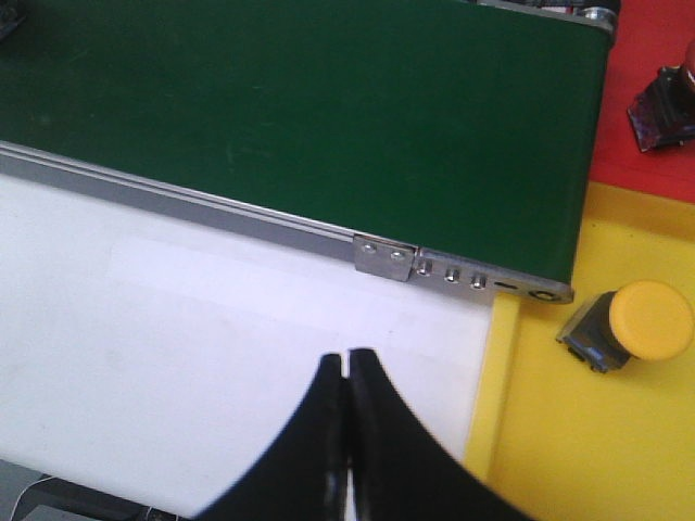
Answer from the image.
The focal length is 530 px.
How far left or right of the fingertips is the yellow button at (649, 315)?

For the yellow button at (649, 315): 13.9 cm to the right.

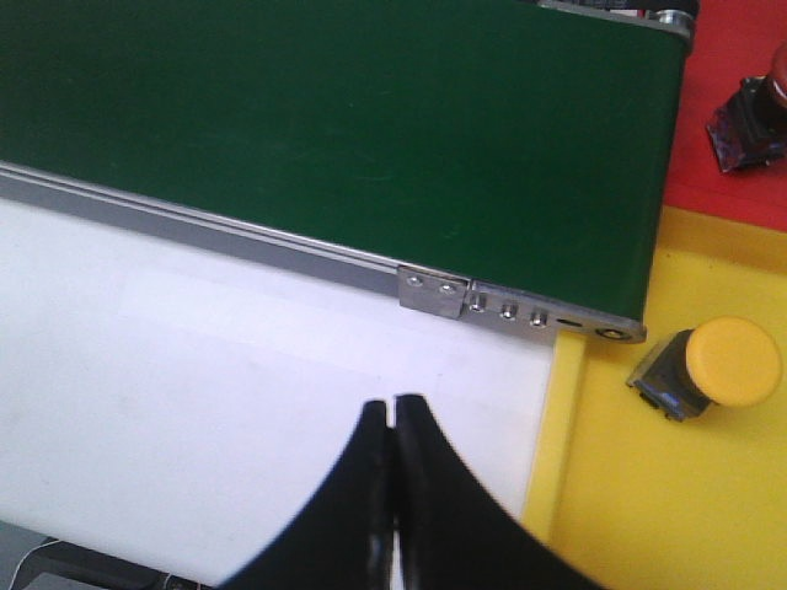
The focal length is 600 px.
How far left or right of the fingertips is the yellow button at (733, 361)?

For the yellow button at (733, 361): 13.8 cm to the right.

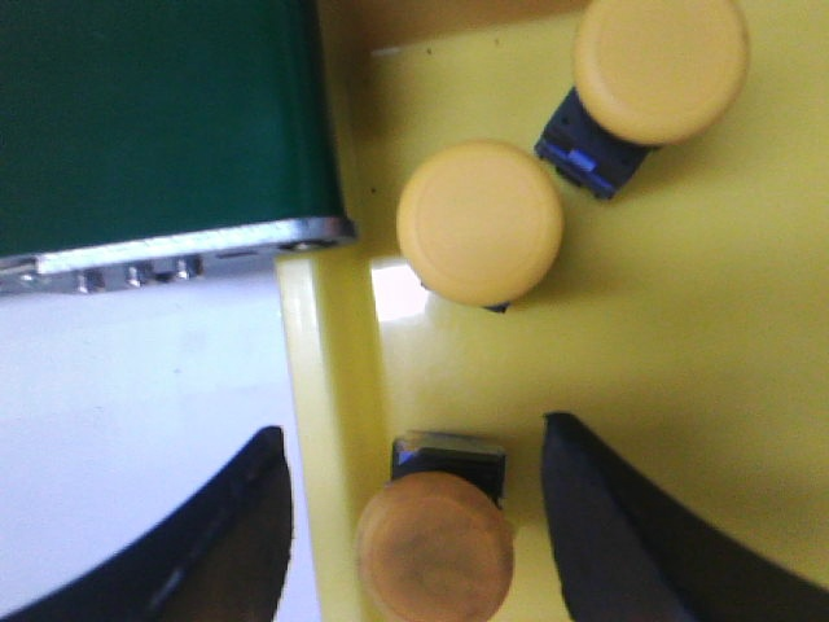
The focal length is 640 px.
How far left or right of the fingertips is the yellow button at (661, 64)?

For the yellow button at (661, 64): 5.4 cm to the right.

